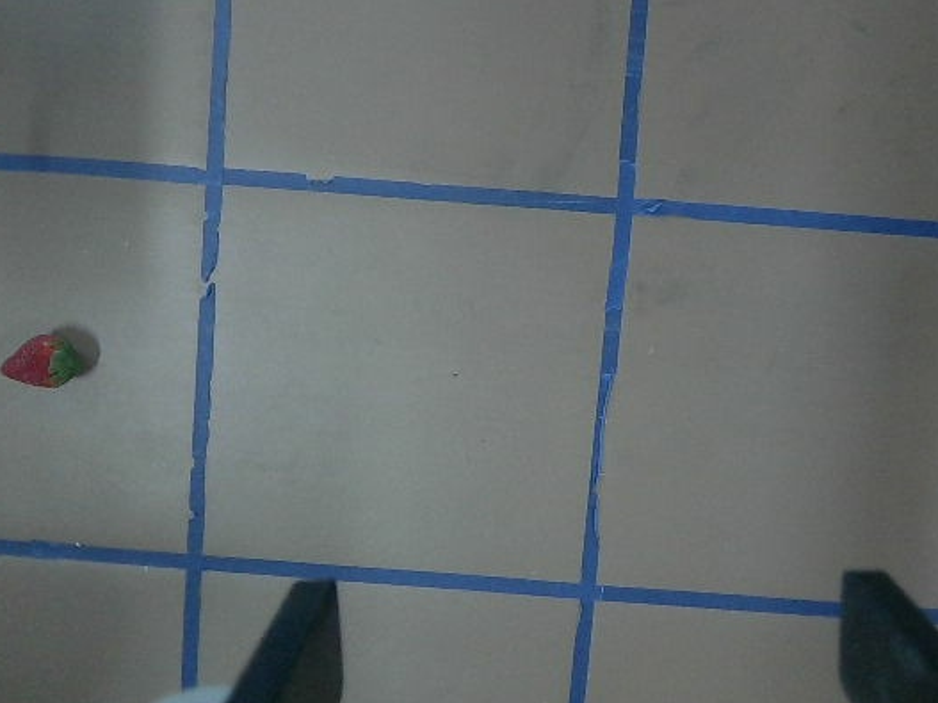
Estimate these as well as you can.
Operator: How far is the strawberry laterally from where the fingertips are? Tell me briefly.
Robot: About 0.287 m to the left.
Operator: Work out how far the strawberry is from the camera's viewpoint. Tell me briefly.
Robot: It's roughly 0.468 m from the lens.
